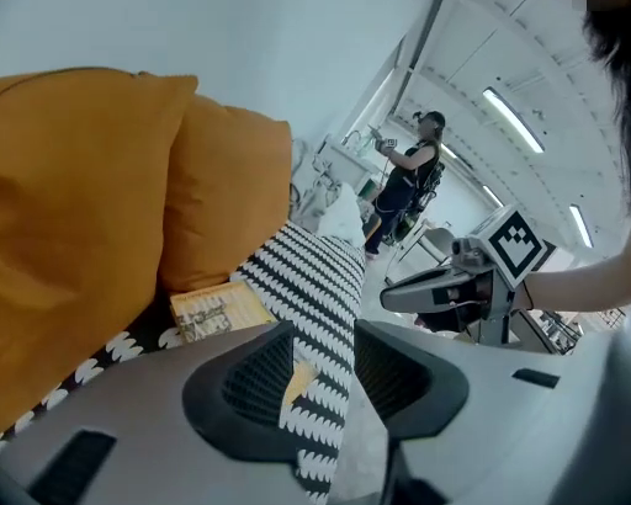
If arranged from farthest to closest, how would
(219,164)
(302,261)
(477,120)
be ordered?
(477,120), (302,261), (219,164)

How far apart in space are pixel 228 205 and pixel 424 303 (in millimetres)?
344

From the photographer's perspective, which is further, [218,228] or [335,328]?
[335,328]

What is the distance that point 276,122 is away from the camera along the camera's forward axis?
486 mm

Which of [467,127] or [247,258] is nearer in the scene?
[247,258]

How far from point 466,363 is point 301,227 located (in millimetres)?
744

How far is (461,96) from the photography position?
73.37 inches

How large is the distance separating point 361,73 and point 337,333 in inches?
57.73

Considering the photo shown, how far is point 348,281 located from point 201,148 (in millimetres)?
586

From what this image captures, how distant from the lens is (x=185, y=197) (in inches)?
9.23

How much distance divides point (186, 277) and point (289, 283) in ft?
0.869

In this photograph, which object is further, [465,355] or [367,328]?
[367,328]

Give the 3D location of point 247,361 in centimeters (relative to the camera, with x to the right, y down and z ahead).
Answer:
(-2.6, 4.3, 6.7)

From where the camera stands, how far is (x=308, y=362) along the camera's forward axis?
1.041 feet

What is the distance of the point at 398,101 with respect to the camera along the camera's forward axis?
314.6 centimetres

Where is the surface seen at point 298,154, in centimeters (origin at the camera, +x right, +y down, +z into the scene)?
(-7.4, -41.5, 72.4)

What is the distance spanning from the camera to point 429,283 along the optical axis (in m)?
0.190

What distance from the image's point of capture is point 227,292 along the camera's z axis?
0.339 meters

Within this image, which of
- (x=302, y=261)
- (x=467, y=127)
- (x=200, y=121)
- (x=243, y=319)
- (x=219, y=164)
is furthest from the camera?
(x=467, y=127)

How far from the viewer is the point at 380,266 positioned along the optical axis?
6.301ft

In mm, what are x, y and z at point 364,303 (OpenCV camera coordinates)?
(336, 362, 1270)

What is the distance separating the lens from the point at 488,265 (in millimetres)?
159

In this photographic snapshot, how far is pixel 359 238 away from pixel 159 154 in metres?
0.890
